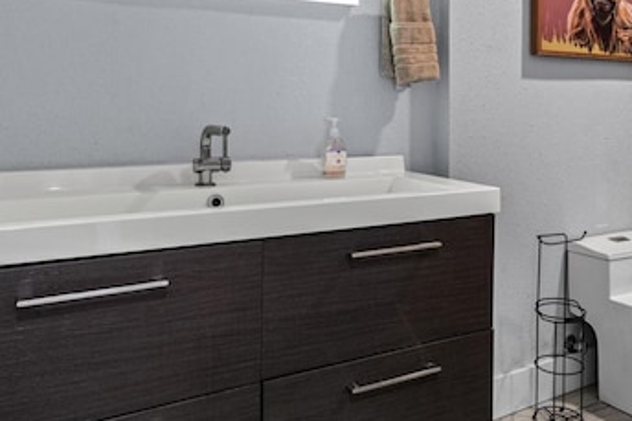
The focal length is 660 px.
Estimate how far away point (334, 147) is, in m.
1.90
